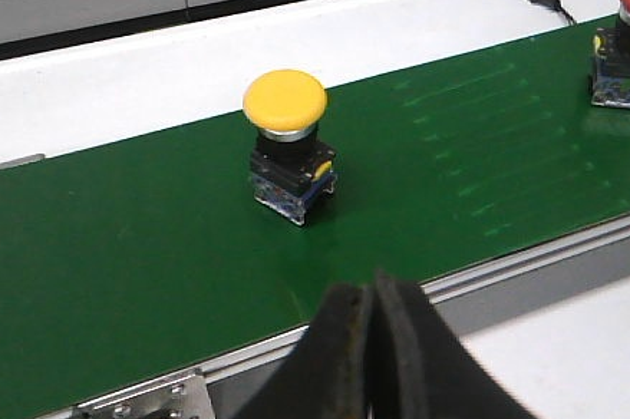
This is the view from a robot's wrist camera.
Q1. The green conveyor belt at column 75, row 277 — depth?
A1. Approximately 343 millimeters.

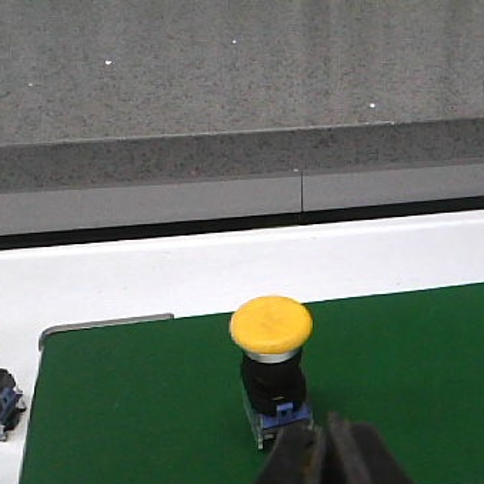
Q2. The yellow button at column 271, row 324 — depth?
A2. Approximately 314 millimeters.

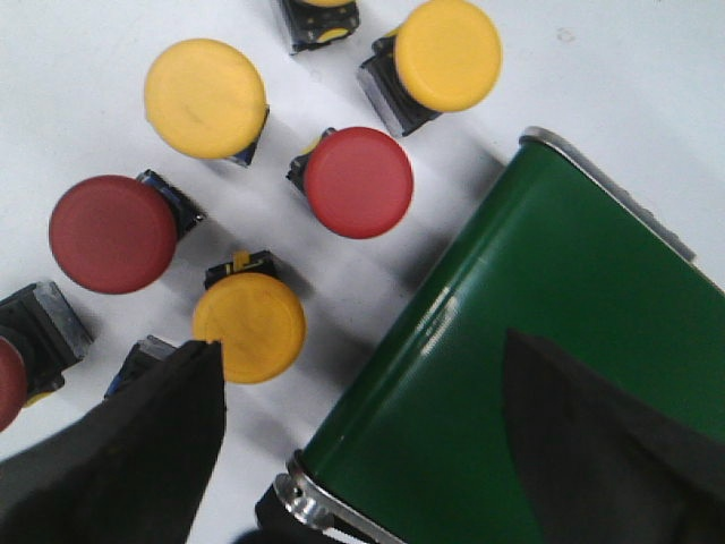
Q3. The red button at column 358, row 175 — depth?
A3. Approximately 193 millimeters.

